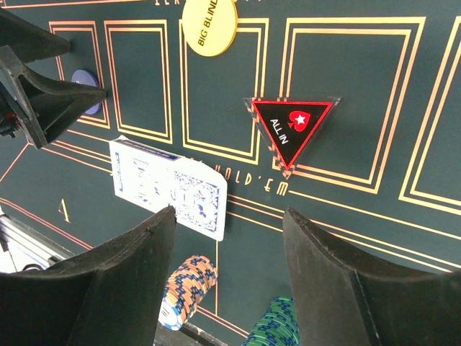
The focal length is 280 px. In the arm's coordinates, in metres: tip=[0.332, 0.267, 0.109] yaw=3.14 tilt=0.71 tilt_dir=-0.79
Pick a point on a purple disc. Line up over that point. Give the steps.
Purple disc: pixel (82, 77)
Spot straight below the gripper: (286, 167)
Error right in the image: about -0.237 m
Error up in the image: about 0.061 m
Image right, in the arm's axes = (cos(yaw), sin(yaw)) = (cos(3.14), sin(3.14)) = (-1.000, 0.002)
Image up, in the arm's axes = (-sin(yaw), cos(yaw)) = (-0.002, -1.000)
Move = error right * image right + error up * image up = -0.237 * (-1.000, 0.002) + 0.061 * (-0.002, -1.000) = (0.237, -0.061) m
Goal = tip + move = (0.332, 0.267) + (0.237, -0.061) = (0.569, 0.206) m
Length of the move = sqrt(0.237^2 + (-0.061)^2) = 0.245 m
Lined up to begin with (within 0.02 m)? 0.245 >= 0.02, so no
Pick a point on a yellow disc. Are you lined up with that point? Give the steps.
Yellow disc: pixel (209, 19)
Spot straight below the gripper: (286, 167)
Error right in the image: about -0.068 m
Error up in the image: about 0.105 m
Image right, in the arm's axes = (cos(yaw), sin(yaw)) = (cos(3.14), sin(3.14)) = (-1.000, 0.002)
Image up, in the arm's axes = (-sin(yaw), cos(yaw)) = (-0.002, -1.000)
Move = error right * image right + error up * image up = -0.068 * (-1.000, 0.002) + 0.105 * (-0.002, -1.000) = (0.068, -0.105) m
Goal = tip + move = (0.332, 0.267) + (0.068, -0.105) = (0.400, 0.162) m
Length of the move = sqrt(0.068^2 + (-0.105)^2) = 0.125 m
Lined up (within 0.02 m)? 0.125 >= 0.02, so no
